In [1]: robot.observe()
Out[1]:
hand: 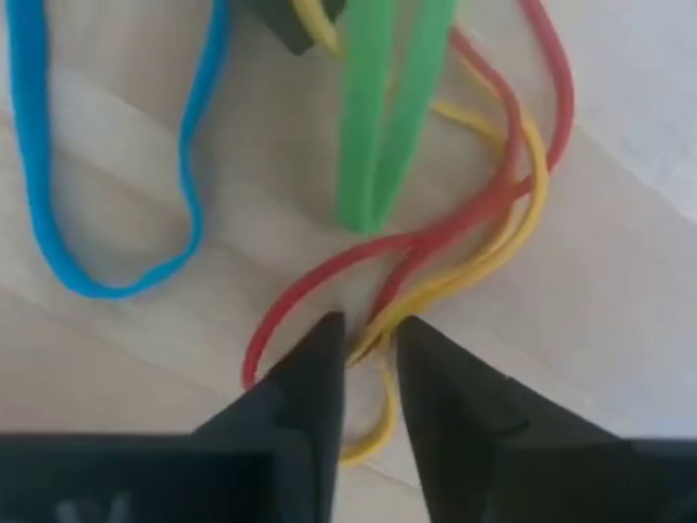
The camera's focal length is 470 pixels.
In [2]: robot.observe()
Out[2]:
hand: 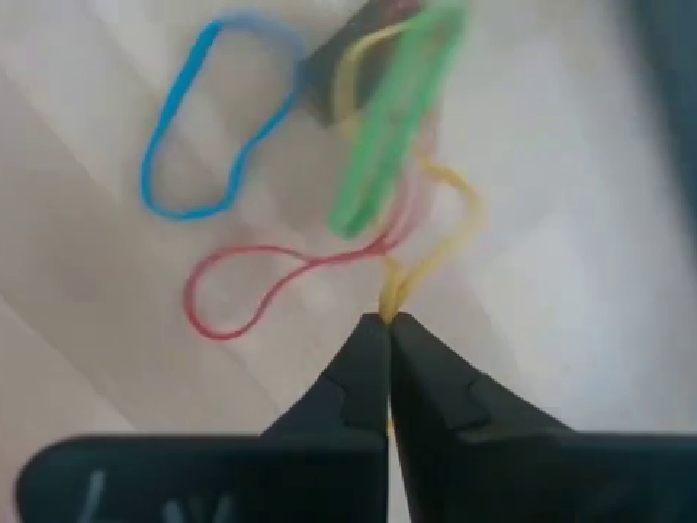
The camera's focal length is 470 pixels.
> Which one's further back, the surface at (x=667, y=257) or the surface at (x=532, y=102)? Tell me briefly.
That would be the surface at (x=667, y=257).
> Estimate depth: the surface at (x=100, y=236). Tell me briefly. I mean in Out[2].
I'd estimate 15.7 cm.
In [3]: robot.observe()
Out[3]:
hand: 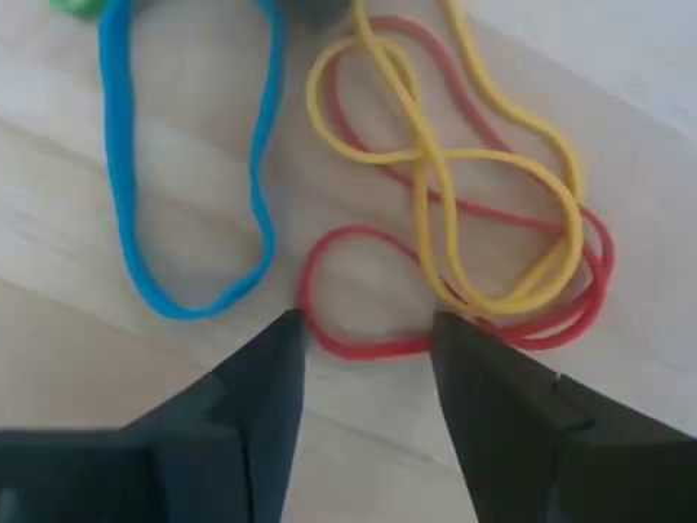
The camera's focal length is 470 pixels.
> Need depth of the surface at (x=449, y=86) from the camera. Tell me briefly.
Around 7.9 cm.
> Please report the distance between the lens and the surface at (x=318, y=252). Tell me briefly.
Roughly 8.3 cm from the viewpoint.
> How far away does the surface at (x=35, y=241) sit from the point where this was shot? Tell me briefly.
Roughly 7.7 cm.
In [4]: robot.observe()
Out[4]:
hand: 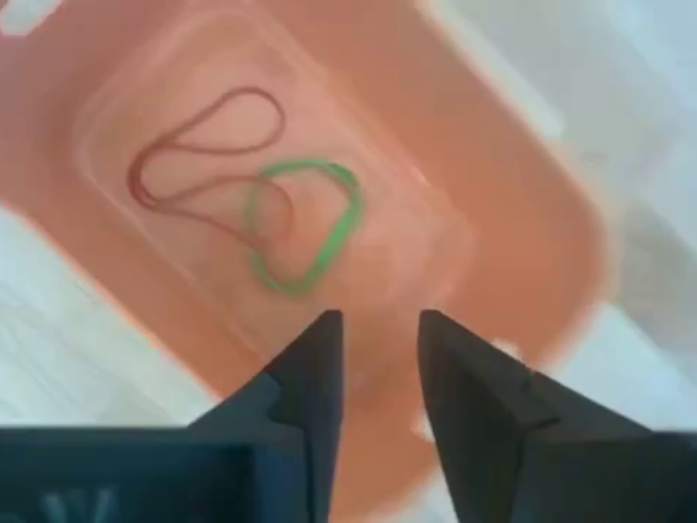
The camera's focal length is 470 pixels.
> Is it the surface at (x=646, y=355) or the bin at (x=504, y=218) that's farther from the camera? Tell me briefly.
The surface at (x=646, y=355) is the more distant one.
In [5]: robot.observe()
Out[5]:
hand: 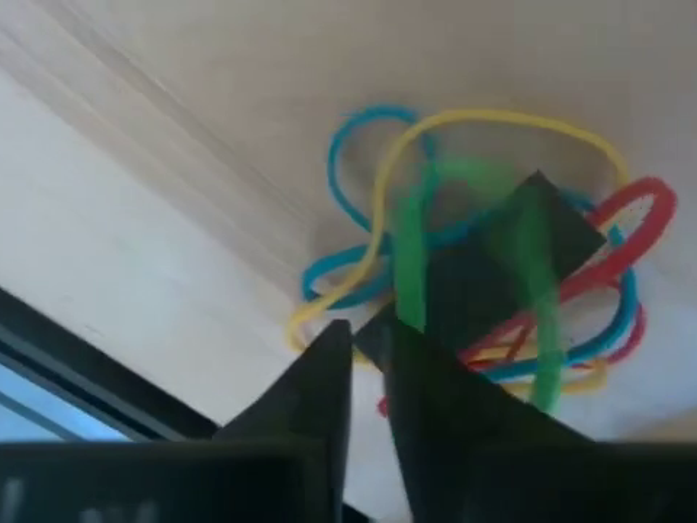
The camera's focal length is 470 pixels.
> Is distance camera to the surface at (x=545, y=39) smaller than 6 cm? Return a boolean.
False
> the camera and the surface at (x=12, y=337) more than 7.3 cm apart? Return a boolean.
True
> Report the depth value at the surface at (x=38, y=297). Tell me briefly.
13.9 cm or so.
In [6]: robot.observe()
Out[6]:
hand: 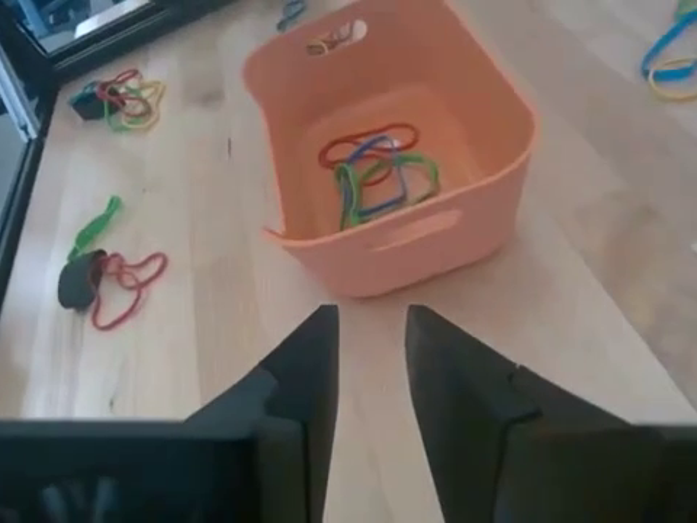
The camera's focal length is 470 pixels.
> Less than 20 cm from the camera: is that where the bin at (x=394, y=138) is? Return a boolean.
False
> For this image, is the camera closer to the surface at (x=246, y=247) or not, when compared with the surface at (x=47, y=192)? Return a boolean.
True
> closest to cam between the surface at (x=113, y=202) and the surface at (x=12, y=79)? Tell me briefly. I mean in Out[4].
The surface at (x=12, y=79) is nearer the lens.
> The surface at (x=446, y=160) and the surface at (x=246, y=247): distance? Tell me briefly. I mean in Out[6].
Straight line: 15.4 cm.
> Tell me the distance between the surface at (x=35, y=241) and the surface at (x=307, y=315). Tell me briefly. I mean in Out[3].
Best guess: 4.8 cm.
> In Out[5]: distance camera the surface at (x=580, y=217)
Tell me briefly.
9.2 cm, roughly.
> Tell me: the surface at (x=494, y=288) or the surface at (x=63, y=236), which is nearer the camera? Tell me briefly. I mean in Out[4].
The surface at (x=63, y=236) is closest.
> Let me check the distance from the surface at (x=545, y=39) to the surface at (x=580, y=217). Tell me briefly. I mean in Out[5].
Around 3.3 cm, point to point.
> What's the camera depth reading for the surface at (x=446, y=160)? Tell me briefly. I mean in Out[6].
Looks like 32.8 cm.
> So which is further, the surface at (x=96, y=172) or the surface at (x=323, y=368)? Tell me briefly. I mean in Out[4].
That's the surface at (x=96, y=172).
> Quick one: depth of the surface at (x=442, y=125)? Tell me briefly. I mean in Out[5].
The depth is 9.7 cm.
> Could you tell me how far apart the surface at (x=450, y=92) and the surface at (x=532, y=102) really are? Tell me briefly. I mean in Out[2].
About 3.4 cm.
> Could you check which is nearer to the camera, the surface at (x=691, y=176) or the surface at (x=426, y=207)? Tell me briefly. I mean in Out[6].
Looks like the surface at (x=426, y=207).
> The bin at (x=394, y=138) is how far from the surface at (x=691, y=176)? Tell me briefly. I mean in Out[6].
Estimated: 18.5 cm.
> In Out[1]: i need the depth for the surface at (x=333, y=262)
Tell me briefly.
That's 8.1 cm.
